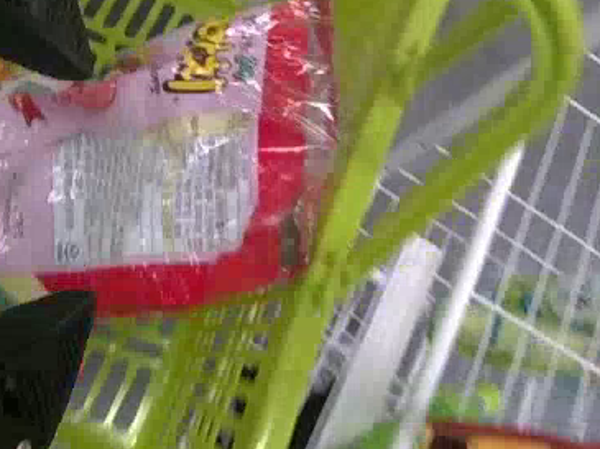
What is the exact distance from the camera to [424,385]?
1.126ft

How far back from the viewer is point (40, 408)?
0.493 ft

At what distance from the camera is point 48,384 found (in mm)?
152

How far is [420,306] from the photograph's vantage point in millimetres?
663

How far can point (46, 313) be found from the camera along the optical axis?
6.31 inches

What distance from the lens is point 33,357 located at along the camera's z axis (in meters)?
0.147
